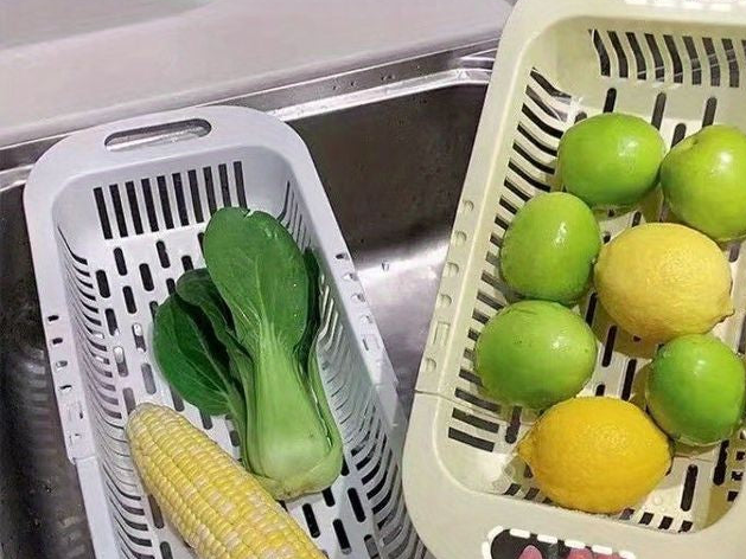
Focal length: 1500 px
Q: How much is the width of the bok choy at column 254, row 349?
A. 9.8cm B. 4.5cm
A: A. 9.8cm
Q: Could a parallel gripper set to 2.7cm close around the yellow lemon at column 595, row 454?
A. No B. Yes
A: A. No
Q: What depth does the camera see the yellow lemon at column 595, row 454 at?
A. 75.8cm B. 27.6cm C. 45.8cm
A: A. 75.8cm
Q: Find the distance between the bok choy at column 254, row 349 and the yellow lemon at column 595, row 454.
A. 26.0cm B. 7.4cm C. 48.7cm D. 13.9cm
A: A. 26.0cm
